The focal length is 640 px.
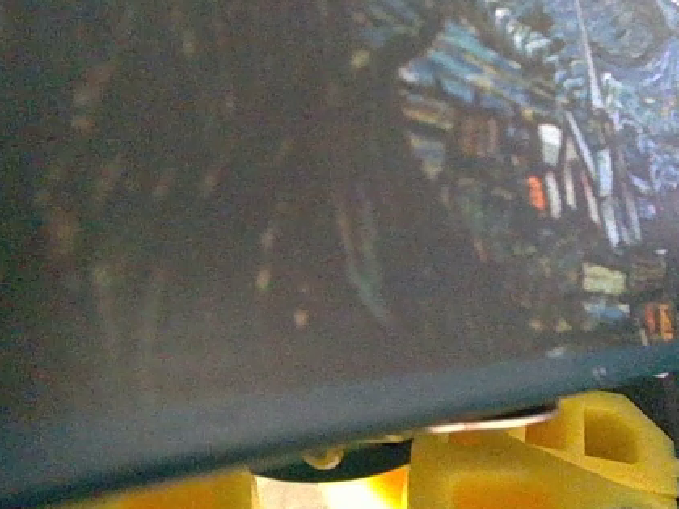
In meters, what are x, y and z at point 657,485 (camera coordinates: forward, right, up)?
(0.121, 0.058, -0.042)

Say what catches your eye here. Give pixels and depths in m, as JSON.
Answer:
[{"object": "tin", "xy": [304, 139], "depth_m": 0.054}]

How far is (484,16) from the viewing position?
7.3 cm

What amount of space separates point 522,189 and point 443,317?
0.83 inches

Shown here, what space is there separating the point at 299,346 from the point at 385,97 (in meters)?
0.026

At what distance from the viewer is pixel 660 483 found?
12.1cm

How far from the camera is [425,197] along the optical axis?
6.3cm

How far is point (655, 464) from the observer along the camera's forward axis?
12.3cm

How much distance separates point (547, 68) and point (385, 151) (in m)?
0.033

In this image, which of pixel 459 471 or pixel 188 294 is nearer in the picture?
pixel 188 294

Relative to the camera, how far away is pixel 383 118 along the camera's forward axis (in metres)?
0.061

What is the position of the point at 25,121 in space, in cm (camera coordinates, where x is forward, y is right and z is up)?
(4.1, -2.1, 0.9)

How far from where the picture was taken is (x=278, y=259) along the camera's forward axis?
51mm

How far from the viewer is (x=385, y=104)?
0.061 meters

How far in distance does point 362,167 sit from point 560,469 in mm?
42

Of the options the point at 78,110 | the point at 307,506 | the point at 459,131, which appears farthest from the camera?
the point at 307,506

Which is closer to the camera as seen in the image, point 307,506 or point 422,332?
point 422,332

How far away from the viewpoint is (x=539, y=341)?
7.3 cm
